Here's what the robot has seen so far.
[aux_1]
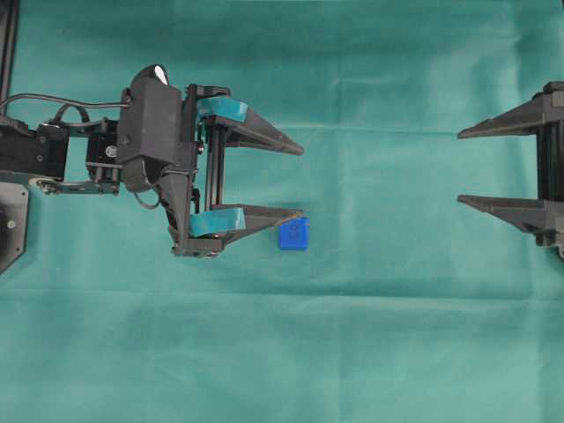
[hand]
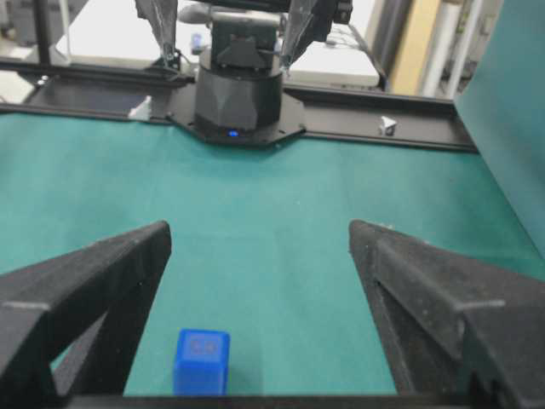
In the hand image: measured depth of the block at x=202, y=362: 40.2 cm
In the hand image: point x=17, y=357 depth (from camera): 7.9 cm
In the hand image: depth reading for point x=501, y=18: 75.1 cm
